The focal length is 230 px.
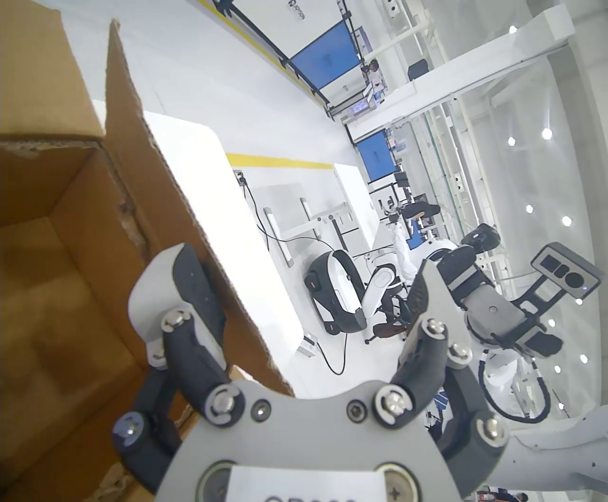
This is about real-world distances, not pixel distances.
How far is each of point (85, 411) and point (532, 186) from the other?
6.875 meters

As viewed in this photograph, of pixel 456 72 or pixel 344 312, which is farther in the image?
pixel 456 72

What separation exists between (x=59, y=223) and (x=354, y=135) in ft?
19.745

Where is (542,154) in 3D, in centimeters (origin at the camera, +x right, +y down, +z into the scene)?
(453.9, -189.2, 407.9)

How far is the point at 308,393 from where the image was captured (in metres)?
1.520

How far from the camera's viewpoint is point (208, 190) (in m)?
0.477

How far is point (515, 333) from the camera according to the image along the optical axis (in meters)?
0.224

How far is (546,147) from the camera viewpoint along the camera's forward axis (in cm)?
389.9

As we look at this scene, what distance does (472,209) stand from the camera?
18.456 ft

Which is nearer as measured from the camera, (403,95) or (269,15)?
(269,15)

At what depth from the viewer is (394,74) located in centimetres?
476.2

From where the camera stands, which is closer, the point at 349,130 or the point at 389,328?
the point at 389,328

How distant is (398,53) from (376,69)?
79.4cm

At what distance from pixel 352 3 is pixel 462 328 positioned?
588.7 centimetres

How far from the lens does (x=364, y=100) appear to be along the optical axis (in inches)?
185.56

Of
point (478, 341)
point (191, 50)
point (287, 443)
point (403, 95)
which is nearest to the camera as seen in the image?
point (287, 443)

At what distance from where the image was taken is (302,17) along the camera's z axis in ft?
8.144

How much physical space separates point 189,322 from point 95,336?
279 mm

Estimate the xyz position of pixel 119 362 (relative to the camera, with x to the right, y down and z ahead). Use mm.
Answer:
(-230, 134, 260)

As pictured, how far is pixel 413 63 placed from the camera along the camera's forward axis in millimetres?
4677

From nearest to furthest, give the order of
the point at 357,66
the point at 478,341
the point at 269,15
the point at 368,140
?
the point at 478,341 < the point at 269,15 < the point at 357,66 < the point at 368,140

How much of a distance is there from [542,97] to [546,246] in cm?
570.9

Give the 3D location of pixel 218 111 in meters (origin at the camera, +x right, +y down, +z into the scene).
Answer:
(-0.684, -1.037, 1.636)
